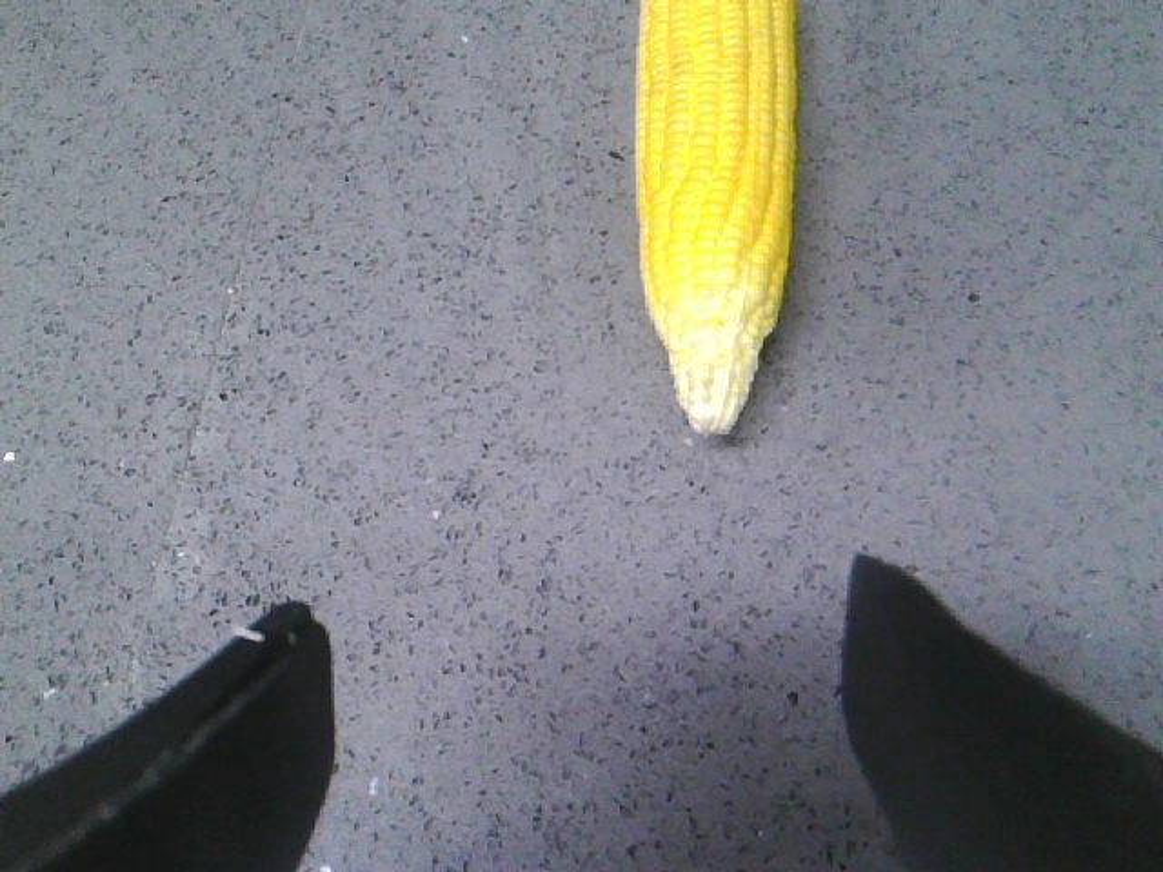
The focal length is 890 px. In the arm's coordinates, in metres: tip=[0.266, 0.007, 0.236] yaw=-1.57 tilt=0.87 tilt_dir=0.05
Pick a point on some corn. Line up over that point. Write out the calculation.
Corn: pixel (716, 59)
Going straight down, the gripper lands at: (625, 784)
Error right in the picture ≈ 0.036 m
Error up in the picture ≈ 0.198 m
Picture right, in the arm's axes = (cos(yaw), sin(yaw)) = (cos(-1.57), sin(-1.57)) = (0.001, -1.000)
Picture up, in the arm's axes = (-sin(yaw), cos(yaw)) = (1.000, 0.001)
Move = error right · picture right + error up · picture up = 0.036 · (0.001, -1.000) + 0.198 · (1.000, 0.001) = (0.198, -0.036) m
New position = tip + move = (0.266, 0.007) + (0.198, -0.036) = (0.464, -0.029) m
Distance to move = √(0.198² + (-0.036)²) = 0.201 m
Lined up before moving (within 0.02 m)? 0.201 ≥ 0.02, so no
